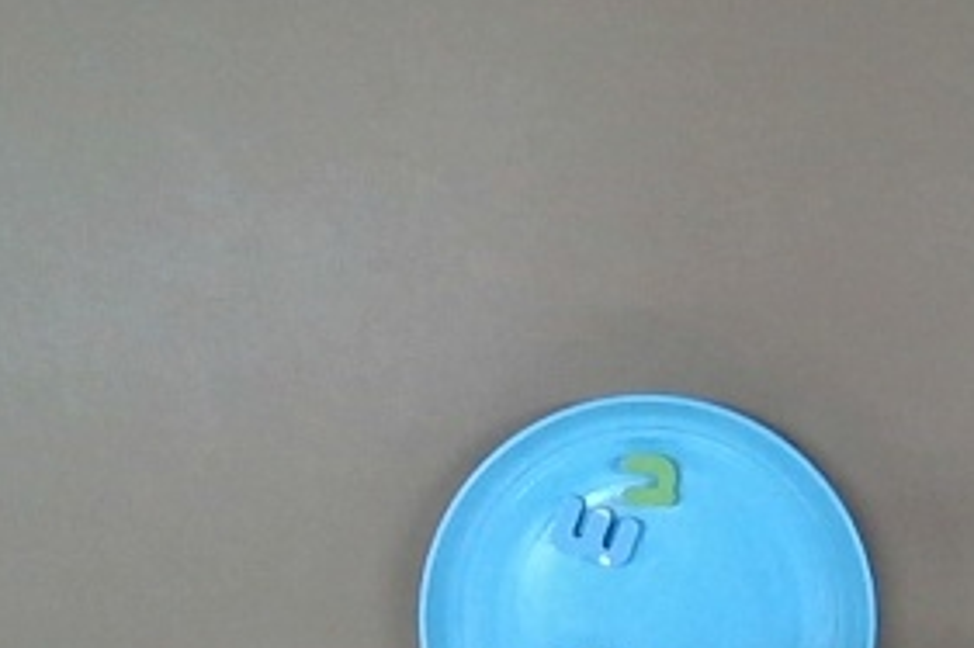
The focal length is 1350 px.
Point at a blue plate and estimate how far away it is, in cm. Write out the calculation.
Pixel: (646, 594)
Edges: (421, 620), (875, 620)
Span in the image = 875 - 421 = 454 px
Actual span ~ 20.0 cm
Depth = focal length * actual span / span in the image = 1350 * 20.0 / 454 = 59.5 cm
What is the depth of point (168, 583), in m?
0.62
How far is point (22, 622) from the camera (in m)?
0.62
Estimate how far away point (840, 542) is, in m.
0.59
